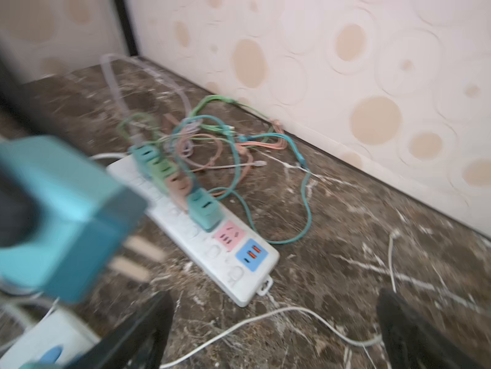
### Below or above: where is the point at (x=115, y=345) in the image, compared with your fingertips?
below

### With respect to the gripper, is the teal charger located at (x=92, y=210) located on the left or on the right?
left

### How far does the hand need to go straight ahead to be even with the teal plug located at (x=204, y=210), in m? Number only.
0.16

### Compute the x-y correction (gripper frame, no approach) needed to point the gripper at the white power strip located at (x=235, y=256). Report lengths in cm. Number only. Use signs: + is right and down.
-5, 12

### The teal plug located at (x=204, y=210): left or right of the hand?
left

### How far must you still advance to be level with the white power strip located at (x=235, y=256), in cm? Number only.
15

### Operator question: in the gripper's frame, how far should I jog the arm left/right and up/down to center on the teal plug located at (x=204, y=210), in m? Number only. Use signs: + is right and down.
-0.09, 0.06

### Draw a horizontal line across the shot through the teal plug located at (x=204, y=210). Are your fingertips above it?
no

